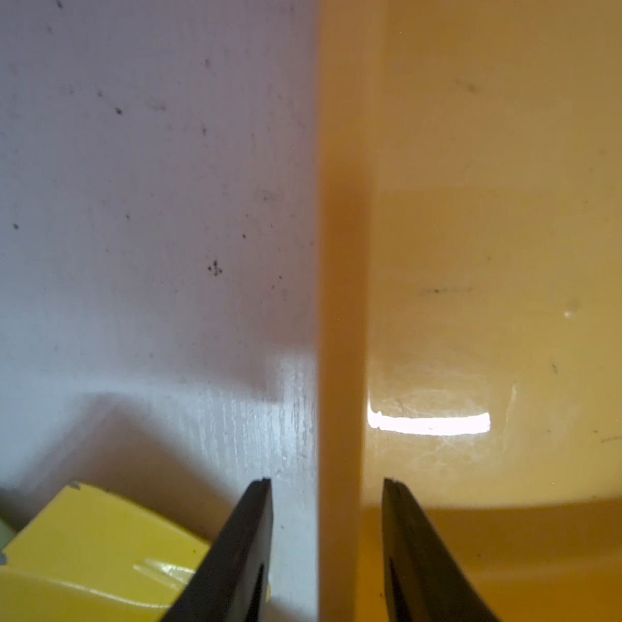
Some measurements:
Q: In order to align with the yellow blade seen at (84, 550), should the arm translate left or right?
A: Left
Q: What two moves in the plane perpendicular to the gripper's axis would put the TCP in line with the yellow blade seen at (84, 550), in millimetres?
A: Left by 79 millimetres, down by 31 millimetres
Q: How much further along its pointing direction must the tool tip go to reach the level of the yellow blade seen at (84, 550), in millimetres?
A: ~6 millimetres
